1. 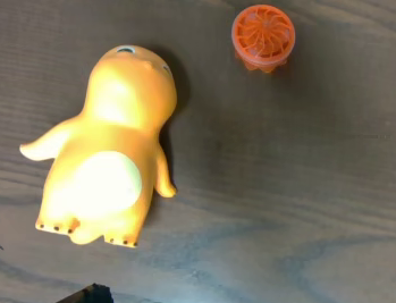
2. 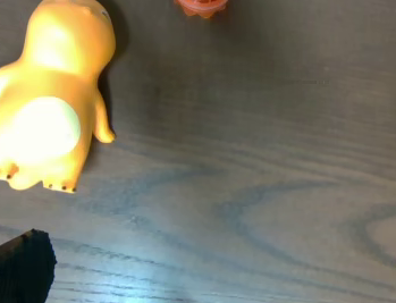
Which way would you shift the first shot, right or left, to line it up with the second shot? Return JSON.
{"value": "left"}
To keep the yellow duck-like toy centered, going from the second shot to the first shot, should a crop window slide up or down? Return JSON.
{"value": "down"}
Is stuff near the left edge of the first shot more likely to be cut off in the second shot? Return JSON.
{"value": "yes"}
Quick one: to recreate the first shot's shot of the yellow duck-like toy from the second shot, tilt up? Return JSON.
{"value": "yes"}
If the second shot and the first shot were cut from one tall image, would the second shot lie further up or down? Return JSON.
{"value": "down"}
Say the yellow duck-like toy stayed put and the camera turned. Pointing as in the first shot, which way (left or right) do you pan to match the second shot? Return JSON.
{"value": "right"}
